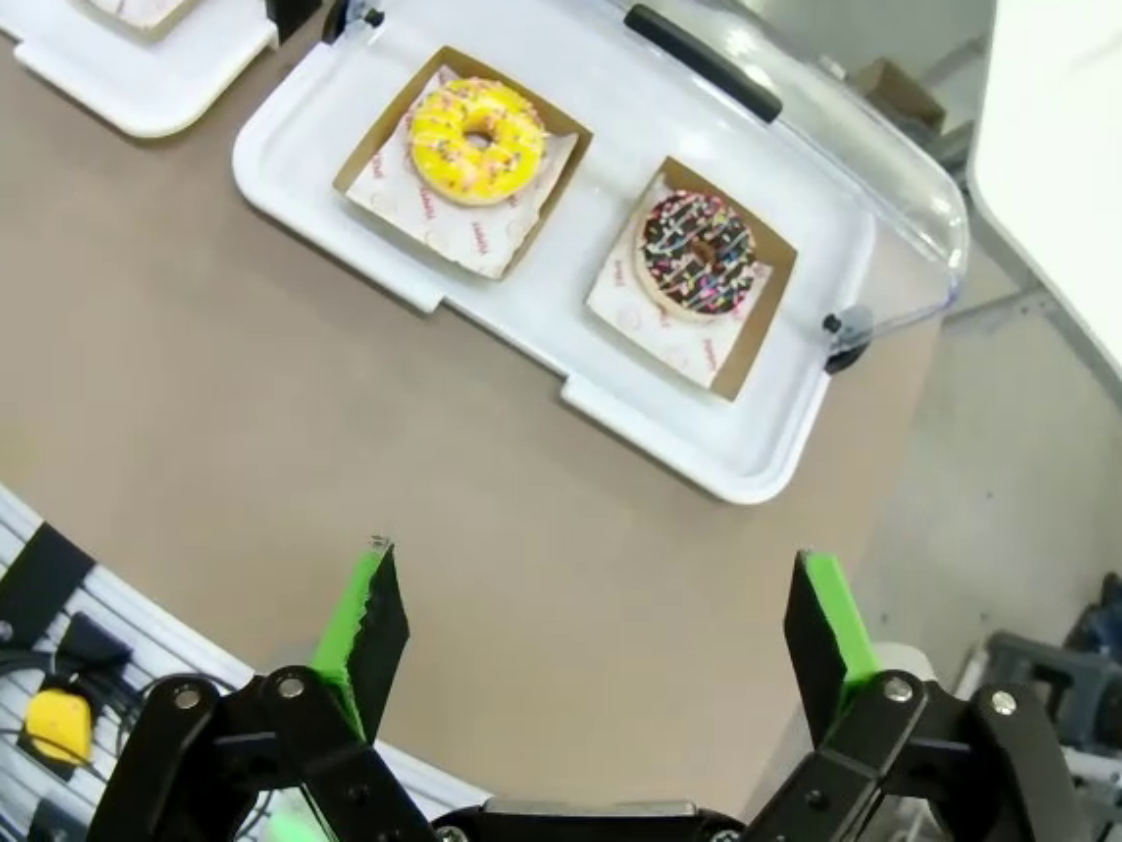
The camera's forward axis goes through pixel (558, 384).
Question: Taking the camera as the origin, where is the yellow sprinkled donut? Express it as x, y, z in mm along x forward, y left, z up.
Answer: [458, 55, 143]

